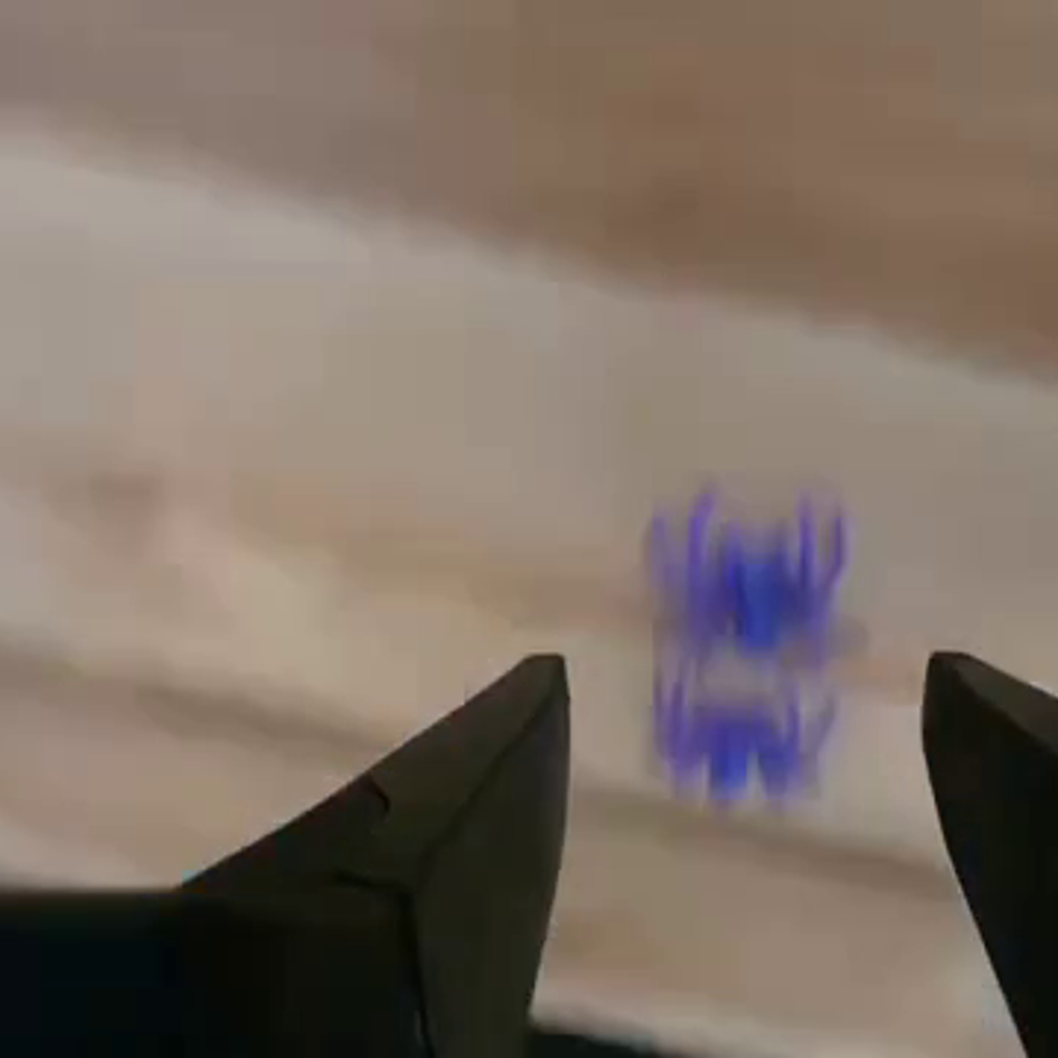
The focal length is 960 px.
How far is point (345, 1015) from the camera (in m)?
0.049
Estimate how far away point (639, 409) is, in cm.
10.9
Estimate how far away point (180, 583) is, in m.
0.142
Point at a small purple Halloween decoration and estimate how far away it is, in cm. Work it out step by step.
Location: (747, 583)
Edges: (662, 648), (830, 648)
Size in pixels = 830 − 662 = 168 px
Actual size ≈ 2.3 cm
Distance = focal length × actual size ÷ size in pixels = 960 × 2.3 ÷ 168 = 13.1 cm
